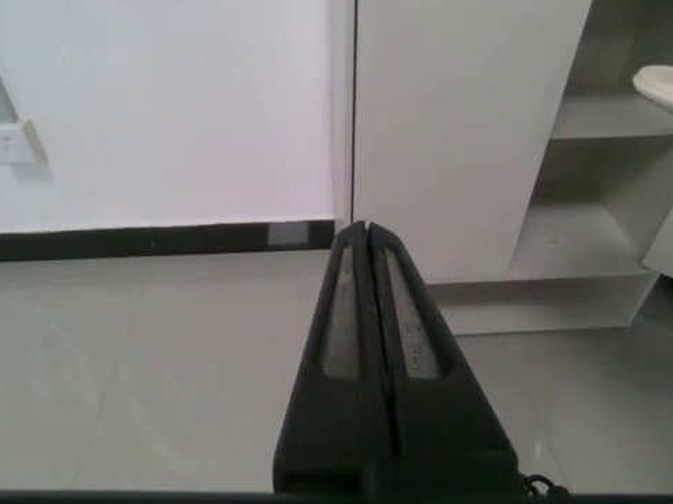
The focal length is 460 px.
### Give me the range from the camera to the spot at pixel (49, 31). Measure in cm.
73.6

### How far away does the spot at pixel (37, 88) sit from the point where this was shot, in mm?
786

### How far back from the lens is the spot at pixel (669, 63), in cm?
70.8

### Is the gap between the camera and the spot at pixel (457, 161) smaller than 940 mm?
yes

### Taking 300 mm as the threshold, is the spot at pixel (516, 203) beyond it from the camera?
yes

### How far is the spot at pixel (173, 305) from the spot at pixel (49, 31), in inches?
20.5

